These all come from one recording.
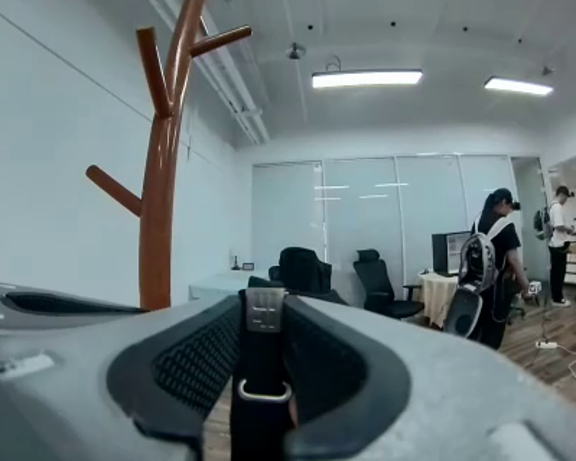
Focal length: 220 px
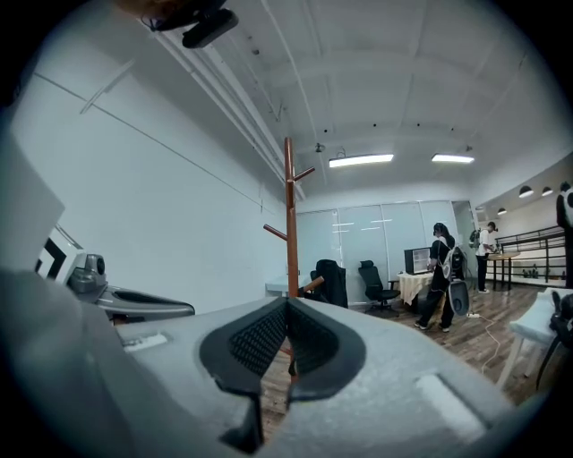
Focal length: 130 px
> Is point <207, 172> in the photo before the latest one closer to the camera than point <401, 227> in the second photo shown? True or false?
True.
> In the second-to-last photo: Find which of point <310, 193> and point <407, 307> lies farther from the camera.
Point <310, 193>.
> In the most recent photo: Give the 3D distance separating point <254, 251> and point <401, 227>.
11 feet.
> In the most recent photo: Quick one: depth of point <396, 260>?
9 feet.
